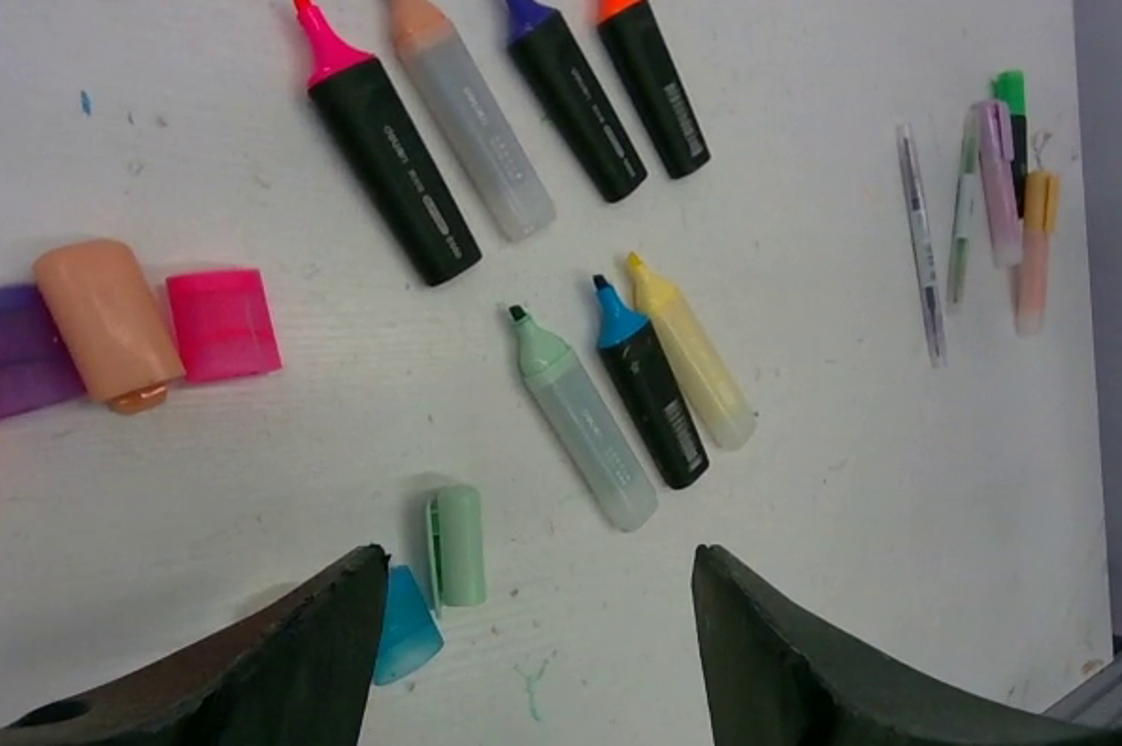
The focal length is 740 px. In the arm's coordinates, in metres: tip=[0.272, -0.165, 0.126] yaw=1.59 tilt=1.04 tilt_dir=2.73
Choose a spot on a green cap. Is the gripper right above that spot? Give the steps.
Green cap: at (455, 505)
Spot straight below the gripper: (354, 525)
Gap right in the image ~ 0.028 m
Gap up in the image ~ 0.007 m
Image right, in the arm's axes = (cos(yaw), sin(yaw)) = (cos(1.59), sin(1.59)) = (-0.019, 1.000)
Image up, in the arm's axes = (-sin(yaw), cos(yaw)) = (-1.000, -0.019)
Move = gap right * image right + gap up * image up = 0.028 * (-0.019, 1.000) + 0.007 * (-1.000, -0.019) = (-0.008, 0.028) m
Target = tip + move = (0.272, -0.165) + (-0.008, 0.028) = (0.264, -0.137) m
Distance to move = sqrt((-0.008)**2 + 0.028**2) = 0.029 m
Lined up (within 0.02 m)? 0.029 >= 0.02, so no
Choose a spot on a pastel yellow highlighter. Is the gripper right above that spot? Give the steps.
Pastel yellow highlighter: at (711, 390)
Spot straight below the gripper: (354, 525)
Gap right in the image ~ 0.156 m
Gap up in the image ~ 0.056 m
Image right, in the arm's axes = (cos(yaw), sin(yaw)) = (cos(1.59), sin(1.59)) = (-0.019, 1.000)
Image up, in the arm's axes = (-sin(yaw), cos(yaw)) = (-1.000, -0.019)
Move = gap right * image right + gap up * image up = 0.156 * (-0.019, 1.000) + 0.056 * (-1.000, -0.019) = (-0.059, 0.155) m
Target = tip + move = (0.272, -0.165) + (-0.059, 0.155) = (0.213, -0.010) m
Distance to move = sqrt((-0.059)**2 + 0.155**2) = 0.166 m
Lined up (within 0.02 m)? 0.166 >= 0.02, so no
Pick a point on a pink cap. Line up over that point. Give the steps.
Pink cap: at (221, 308)
Spot straight below the gripper: (354, 525)
Gap right in the image ~ -0.046 m
Gap up in the image ~ 0.064 m
Image right, in the arm's axes = (cos(yaw), sin(yaw)) = (cos(1.59), sin(1.59)) = (-0.019, 1.000)
Image up, in the arm's axes = (-sin(yaw), cos(yaw)) = (-1.000, -0.019)
Move = gap right * image right + gap up * image up = -0.046 * (-0.019, 1.000) + 0.064 * (-1.000, -0.019) = (-0.063, -0.047) m
Target = tip + move = (0.272, -0.165) + (-0.063, -0.047) = (0.209, -0.212) m
Distance to move = sqrt((-0.063)**2 + (-0.047)**2) = 0.079 m
Lined up before moving (within 0.02 m)? 0.079 >= 0.02, so no
